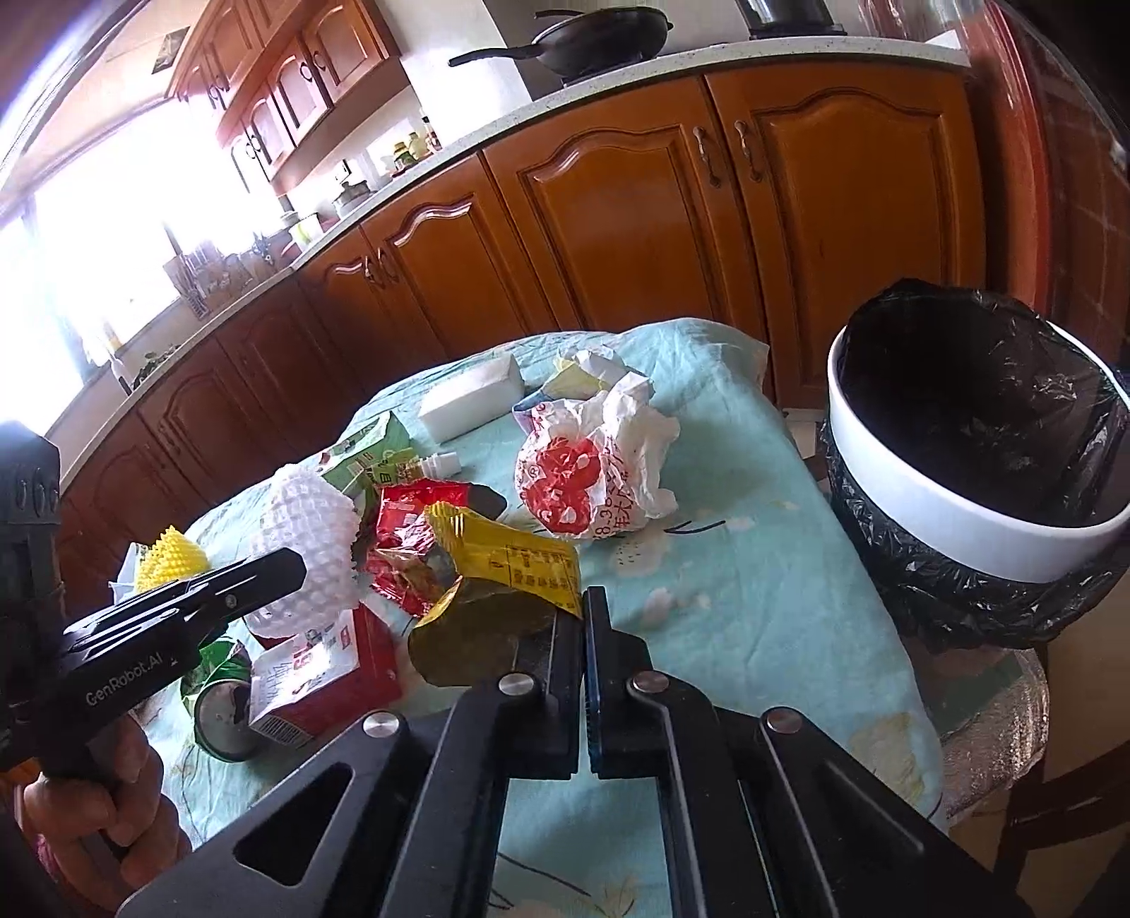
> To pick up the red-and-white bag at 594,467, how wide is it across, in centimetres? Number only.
7.4
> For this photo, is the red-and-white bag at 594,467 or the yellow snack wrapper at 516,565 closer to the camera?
yellow snack wrapper
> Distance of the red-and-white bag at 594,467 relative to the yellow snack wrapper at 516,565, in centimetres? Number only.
7.5
